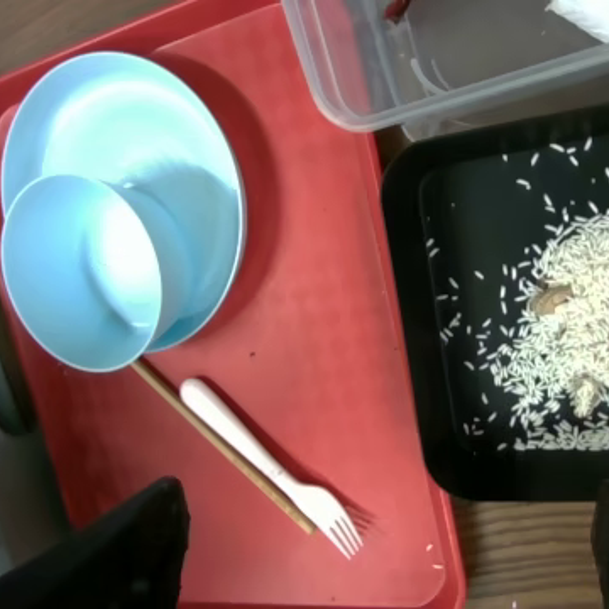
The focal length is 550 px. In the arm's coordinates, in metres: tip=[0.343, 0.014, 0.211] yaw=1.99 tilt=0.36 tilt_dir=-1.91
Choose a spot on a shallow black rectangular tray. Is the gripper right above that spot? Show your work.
Shallow black rectangular tray: pixel (455, 202)
Spot straight below the gripper: (496, 298)
Offset right in the image ≈ -0.024 m
Offset up in the image ≈ 0.051 m
Image right, in the arm's axes = (cos(yaw), sin(yaw)) = (cos(1.99), sin(1.99)) = (-0.407, 0.913)
Image up, in the arm's axes = (-sin(yaw), cos(yaw)) = (-0.913, -0.407)
Move = offset right · image right + offset up · image up = -0.024 · (-0.407, 0.913) + 0.051 · (-0.913, -0.407) = (-0.037, -0.043) m
New position = tip + move = (0.343, 0.014) + (-0.037, -0.043) = (0.306, -0.029) m
Distance to move = √((-0.037)² + (-0.043)²) = 0.057 m
Lined up (within 0.02 m)? 0.057 ≥ 0.02, so no
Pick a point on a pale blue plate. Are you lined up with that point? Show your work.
Pale blue plate: pixel (114, 126)
Spot straight below the gripper: (496, 298)
Offset right in the image ≈ -0.243 m
Offset up in the image ≈ 0.098 m
Image right, in the arm's axes = (cos(yaw), sin(yaw)) = (cos(1.99), sin(1.99)) = (-0.407, 0.913)
Image up, in the arm's axes = (-sin(yaw), cos(yaw)) = (-0.913, -0.407)
Move = offset right · image right + offset up · image up = -0.243 · (-0.407, 0.913) + 0.098 · (-0.913, -0.407) = (0.009, -0.262) m
New position = tip + move = (0.343, 0.014) + (0.009, -0.262) = (0.352, -0.248) m
Distance to move = √(0.009² + (-0.262)²) = 0.262 m
Lined up (within 0.02 m)? 0.262 ≥ 0.02, so no
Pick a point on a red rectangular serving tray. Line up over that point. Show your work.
Red rectangular serving tray: pixel (298, 349)
Spot straight below the gripper: (496, 298)
Offset right in the image ≈ -0.120 m
Offset up in the image ≈ -0.039 m
Image right, in the arm's axes = (cos(yaw), sin(yaw)) = (cos(1.99), sin(1.99)) = (-0.407, 0.913)
Image up, in the arm's axes = (-sin(yaw), cos(yaw)) = (-0.913, -0.407)
Move = offset right · image right + offset up · image up = -0.120 · (-0.407, 0.913) + (-0.039) · (-0.913, -0.407) = (0.084, -0.094) m
New position = tip + move = (0.343, 0.014) + (0.084, -0.094) = (0.427, -0.080) m
Distance to move = √(0.084² + (-0.094)²) = 0.126 m
Lined up already (within 0.02 m)? 0.126 ≥ 0.02, so no
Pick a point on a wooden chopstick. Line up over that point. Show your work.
Wooden chopstick: pixel (166, 391)
Spot straight below the gripper: (496, 298)
Offset right in the image ≈ -0.218 m
Offset up in the image ≈ -0.076 m
Image right, in the arm's axes = (cos(yaw), sin(yaw)) = (cos(1.99), sin(1.99)) = (-0.407, 0.913)
Image up, in the arm's axes = (-sin(yaw), cos(yaw)) = (-0.913, -0.407)
Move = offset right · image right + offset up · image up = -0.218 · (-0.407, 0.913) + (-0.076) · (-0.913, -0.407) = (0.158, -0.168) m
New position = tip + move = (0.343, 0.014) + (0.158, -0.168) = (0.501, -0.154) m
Distance to move = √(0.158² + (-0.168)²) = 0.231 m
Lined up already (within 0.02 m)? 0.231 ≥ 0.02, so no
